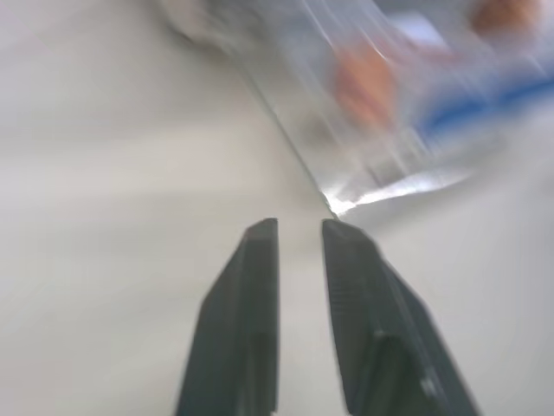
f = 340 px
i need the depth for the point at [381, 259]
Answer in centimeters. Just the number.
7.6
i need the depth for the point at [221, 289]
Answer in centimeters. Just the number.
7.0
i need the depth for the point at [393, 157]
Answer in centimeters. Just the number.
21.3
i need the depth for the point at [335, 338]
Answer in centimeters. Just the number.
7.4
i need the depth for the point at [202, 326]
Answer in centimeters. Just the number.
6.5
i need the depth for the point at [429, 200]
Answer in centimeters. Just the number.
20.2
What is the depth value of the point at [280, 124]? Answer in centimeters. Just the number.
20.8
